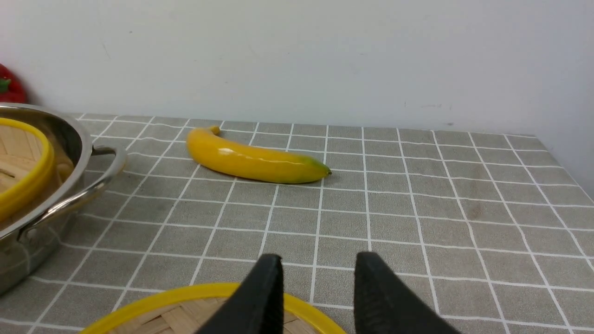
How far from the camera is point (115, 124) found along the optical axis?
0.56 metres

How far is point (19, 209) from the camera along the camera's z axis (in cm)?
29.4

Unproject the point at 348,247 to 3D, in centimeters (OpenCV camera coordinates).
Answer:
(3.7, 6.4, 36.7)

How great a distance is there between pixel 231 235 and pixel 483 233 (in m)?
0.23

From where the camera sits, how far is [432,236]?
383 millimetres

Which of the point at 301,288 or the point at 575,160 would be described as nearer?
the point at 301,288

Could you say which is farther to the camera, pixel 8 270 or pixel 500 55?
pixel 500 55

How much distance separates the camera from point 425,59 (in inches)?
20.40

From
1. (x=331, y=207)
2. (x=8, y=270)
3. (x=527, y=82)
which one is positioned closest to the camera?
(x=8, y=270)

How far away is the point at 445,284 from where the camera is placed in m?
0.33

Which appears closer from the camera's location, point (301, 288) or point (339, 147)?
point (301, 288)

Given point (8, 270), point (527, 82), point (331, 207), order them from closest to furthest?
point (8, 270), point (331, 207), point (527, 82)

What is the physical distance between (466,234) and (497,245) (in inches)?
1.06

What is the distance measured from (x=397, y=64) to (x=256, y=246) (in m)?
0.30

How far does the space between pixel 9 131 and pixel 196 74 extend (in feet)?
0.75

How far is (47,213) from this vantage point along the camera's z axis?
27.9 centimetres

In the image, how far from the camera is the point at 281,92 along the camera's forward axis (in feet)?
1.82

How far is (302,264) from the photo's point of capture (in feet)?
1.14

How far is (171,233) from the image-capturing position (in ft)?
1.24

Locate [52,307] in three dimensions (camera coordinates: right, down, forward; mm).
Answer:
(-182, 96, 304)

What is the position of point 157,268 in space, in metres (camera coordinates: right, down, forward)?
(-0.119, 0.076, 0.341)

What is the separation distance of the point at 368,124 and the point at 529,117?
0.682 ft

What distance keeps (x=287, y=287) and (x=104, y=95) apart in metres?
0.41
